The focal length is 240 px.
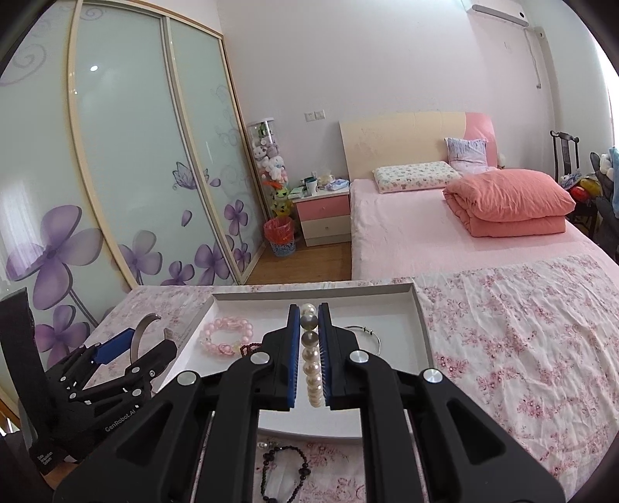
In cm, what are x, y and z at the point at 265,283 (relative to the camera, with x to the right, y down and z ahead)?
(-32.9, 24.4, 176.9)

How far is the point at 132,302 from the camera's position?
0.478 metres

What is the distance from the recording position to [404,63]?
146.3 centimetres

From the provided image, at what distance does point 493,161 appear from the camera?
5.178 ft

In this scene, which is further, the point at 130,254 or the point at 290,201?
the point at 290,201

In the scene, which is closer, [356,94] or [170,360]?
[170,360]

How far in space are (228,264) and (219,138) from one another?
3.237 ft

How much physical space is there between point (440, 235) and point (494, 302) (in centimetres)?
84.2

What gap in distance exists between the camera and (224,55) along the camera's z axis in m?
1.596

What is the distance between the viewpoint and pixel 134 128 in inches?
33.81

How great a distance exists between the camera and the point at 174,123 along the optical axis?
1.152 m

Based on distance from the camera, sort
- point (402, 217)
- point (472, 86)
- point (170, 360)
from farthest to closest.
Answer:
point (472, 86) → point (402, 217) → point (170, 360)

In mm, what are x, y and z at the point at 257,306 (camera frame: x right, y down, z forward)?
(-81, 87, 365)

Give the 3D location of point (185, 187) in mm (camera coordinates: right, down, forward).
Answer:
(-757, -387, 1284)

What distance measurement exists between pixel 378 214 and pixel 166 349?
132.7cm

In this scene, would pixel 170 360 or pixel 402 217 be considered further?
pixel 402 217

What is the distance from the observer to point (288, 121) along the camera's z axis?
191.7 cm

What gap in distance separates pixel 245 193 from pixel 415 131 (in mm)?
1579

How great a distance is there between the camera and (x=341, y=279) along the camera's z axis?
1.610 metres

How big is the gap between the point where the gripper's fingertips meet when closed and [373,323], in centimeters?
19.9

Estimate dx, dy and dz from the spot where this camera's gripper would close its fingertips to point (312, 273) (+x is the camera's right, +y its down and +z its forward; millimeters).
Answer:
(27, 125, 1625)

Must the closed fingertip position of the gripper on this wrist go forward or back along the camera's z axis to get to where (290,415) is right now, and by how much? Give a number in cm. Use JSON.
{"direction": "forward", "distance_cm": 7.8}

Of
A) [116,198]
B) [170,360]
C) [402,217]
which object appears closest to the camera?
[170,360]

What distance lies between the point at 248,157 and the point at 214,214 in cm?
84.5

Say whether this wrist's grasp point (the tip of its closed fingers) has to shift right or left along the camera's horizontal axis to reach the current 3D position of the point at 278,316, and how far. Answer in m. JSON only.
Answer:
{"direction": "left", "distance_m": 0.047}

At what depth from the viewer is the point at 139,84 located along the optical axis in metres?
0.811

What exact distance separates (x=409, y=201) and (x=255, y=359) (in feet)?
5.029
